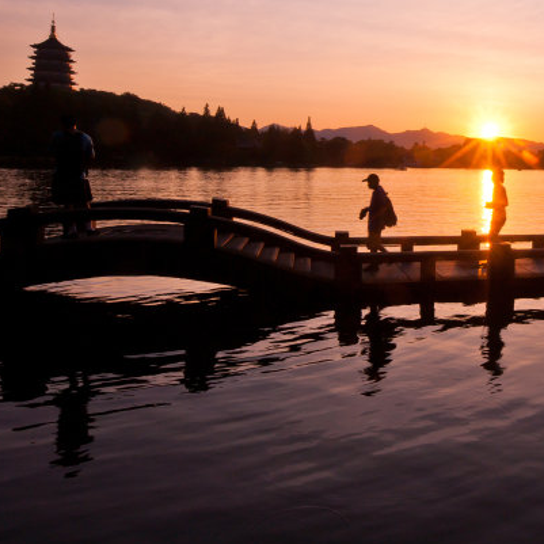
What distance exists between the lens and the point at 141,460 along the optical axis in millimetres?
7365

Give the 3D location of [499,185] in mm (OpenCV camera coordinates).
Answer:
(5038, -1915, 15050)

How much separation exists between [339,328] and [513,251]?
4.46m

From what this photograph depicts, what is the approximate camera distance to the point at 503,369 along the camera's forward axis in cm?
1094

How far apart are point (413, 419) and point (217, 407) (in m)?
2.48

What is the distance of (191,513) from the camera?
6.24 metres

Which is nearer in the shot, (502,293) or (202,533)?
(202,533)

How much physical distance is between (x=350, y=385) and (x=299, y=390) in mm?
786

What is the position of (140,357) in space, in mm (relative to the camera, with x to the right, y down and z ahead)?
(-2178, 1407, 11671)

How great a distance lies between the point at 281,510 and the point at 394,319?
891 centimetres

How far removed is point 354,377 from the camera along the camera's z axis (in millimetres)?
10478

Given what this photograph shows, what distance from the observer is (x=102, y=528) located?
19.7ft

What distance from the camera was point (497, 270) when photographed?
48.7ft

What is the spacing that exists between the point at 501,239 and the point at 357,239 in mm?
3558

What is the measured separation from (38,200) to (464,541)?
2227 inches

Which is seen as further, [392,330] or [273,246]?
[273,246]

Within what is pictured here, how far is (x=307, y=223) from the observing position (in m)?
47.0

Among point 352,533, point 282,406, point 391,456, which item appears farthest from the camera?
point 282,406

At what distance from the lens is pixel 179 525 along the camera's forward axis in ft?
19.8

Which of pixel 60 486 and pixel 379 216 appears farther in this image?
pixel 379 216

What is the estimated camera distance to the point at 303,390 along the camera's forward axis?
32.3 ft

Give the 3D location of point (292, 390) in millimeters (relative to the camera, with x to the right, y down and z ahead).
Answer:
(290, 1644, 9833)

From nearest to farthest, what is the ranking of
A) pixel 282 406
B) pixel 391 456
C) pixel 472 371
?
pixel 391 456 → pixel 282 406 → pixel 472 371
